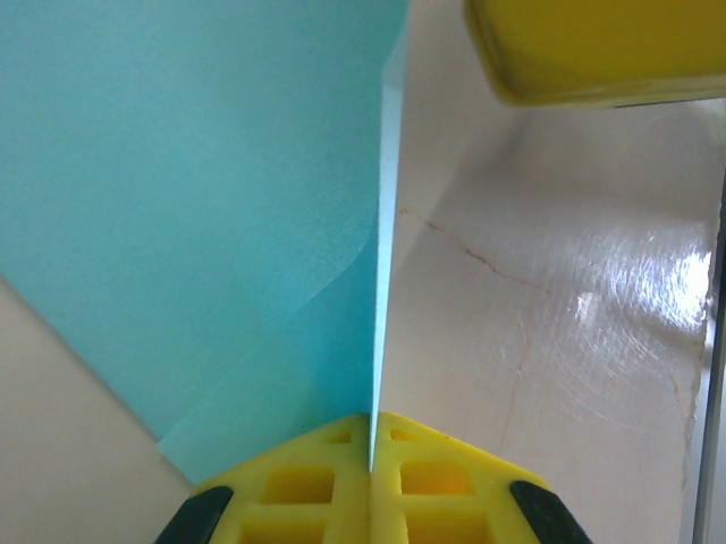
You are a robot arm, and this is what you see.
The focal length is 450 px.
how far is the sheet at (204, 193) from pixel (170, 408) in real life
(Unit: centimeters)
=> 4.4 cm or so.
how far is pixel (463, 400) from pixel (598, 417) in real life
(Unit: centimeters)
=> 5.9 cm or so.
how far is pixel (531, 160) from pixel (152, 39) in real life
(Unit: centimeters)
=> 12.2 cm or so.
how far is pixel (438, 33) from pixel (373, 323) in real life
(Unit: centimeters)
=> 10.0 cm or so.
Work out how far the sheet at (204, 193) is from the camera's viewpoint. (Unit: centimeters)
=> About 9.4 cm from the camera.
